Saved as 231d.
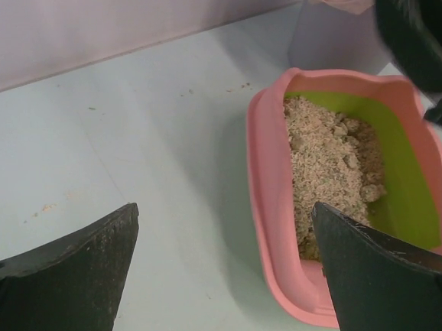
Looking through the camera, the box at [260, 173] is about forty-one centimetres away.
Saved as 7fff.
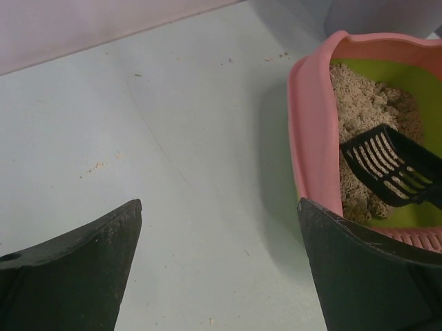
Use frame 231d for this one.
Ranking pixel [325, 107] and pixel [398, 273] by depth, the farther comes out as pixel [325, 107].
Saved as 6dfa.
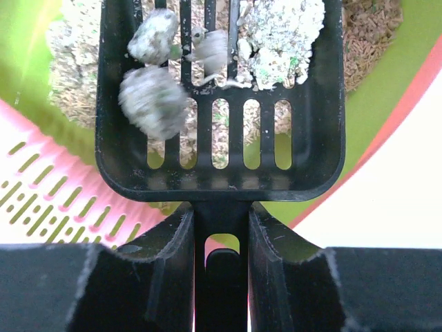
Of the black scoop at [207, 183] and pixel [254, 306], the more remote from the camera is the black scoop at [207, 183].
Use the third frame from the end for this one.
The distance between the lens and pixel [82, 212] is forty-four centimetres.
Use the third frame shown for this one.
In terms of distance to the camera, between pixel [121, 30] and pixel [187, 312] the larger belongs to pixel [121, 30].
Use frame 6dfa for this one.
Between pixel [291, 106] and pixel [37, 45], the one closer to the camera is pixel [291, 106].
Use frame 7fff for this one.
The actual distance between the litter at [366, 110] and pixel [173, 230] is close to thirty-eight centimetres.
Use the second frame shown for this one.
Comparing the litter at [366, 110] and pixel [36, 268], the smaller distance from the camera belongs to pixel [36, 268].
